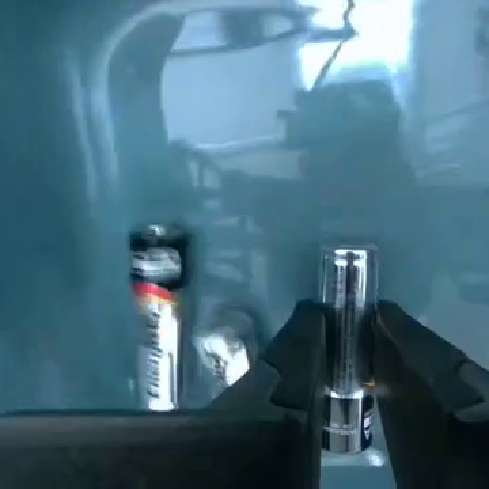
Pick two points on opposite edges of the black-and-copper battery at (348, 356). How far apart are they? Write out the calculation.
Actual size ≈ 4.7 cm
Endpoints: (348, 246), (348, 453)
Apparent size = 453 - 246 = 207 px
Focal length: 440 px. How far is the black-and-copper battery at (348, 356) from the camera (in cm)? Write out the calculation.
Depth = focal length × actual size / apparent size = 440 × 4.7 / 207 = 10.0 cm
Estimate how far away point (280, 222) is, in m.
0.12
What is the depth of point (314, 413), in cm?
6.3
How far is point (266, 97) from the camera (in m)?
0.11
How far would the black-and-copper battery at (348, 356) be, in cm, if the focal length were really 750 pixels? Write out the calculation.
Depth = focal length × actual size / apparent size = 750 × 4.7 / 207 = 17.0 cm
